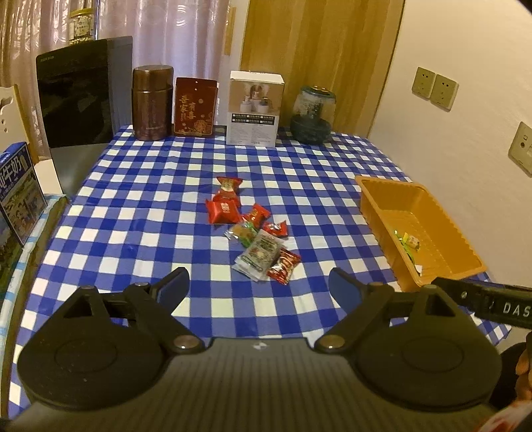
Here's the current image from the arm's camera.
the red pillow candy at <222, 212> span across: 0.04 meters.
closest to lens, the white box or the red pillow candy at <222, 212>: The red pillow candy.
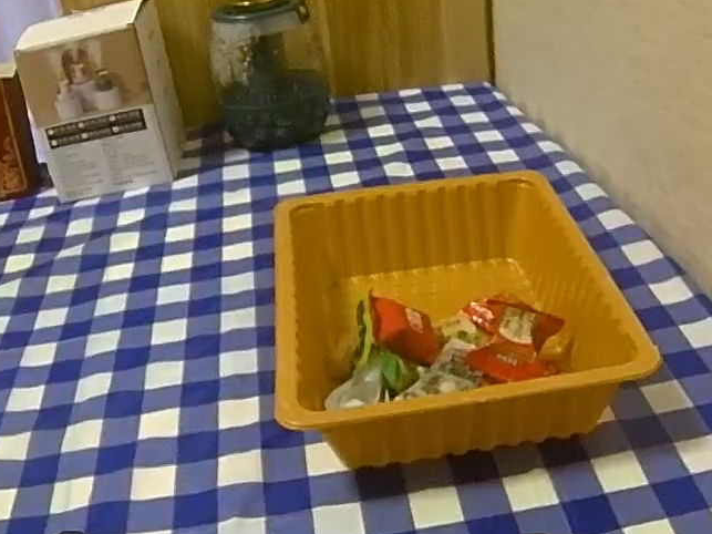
the orange plastic tray at <436, 248> span across: 0.21 meters.
